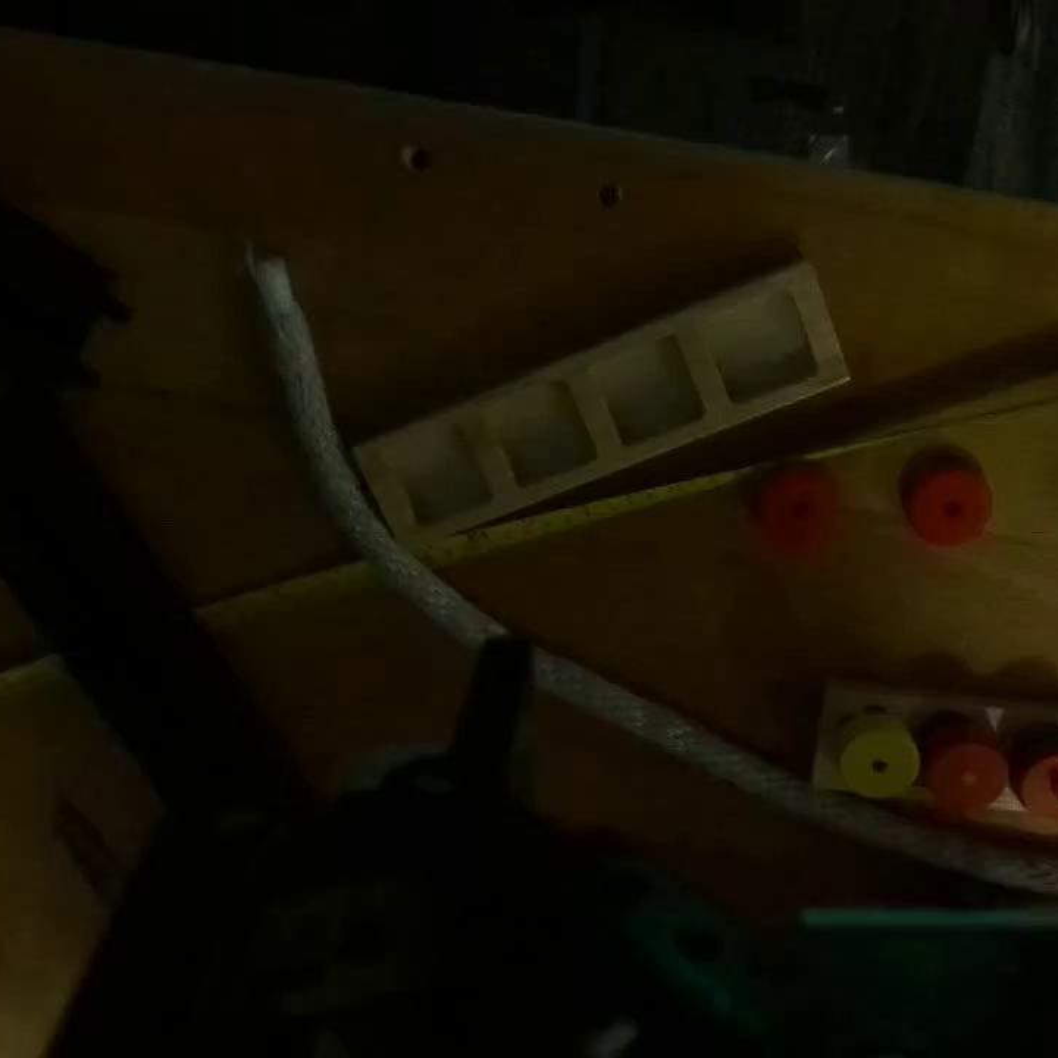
Prompt: I want to know how far the peg board is from the camera.
Response: The peg board appears at a camera distance of 0.507 m.

Prompt: From this photo, how wide is the wooden tray?
Response: The true width of the wooden tray is 0.055 m.

Prompt: Length of the wooden tray?
Response: From one end to the other, the wooden tray is roughly 0.212 m.

Prompt: The round yellow disc at pixel [877, 754] to the wooden tray at pixel [594, 404], how far?
Response: Taking depth into account, the round yellow disc and the wooden tray are 0.204 m apart.

Prompt: How far from the camera would you say the round yellow disc is?
Response: The camera depth at the round yellow disc is 0.492 m.

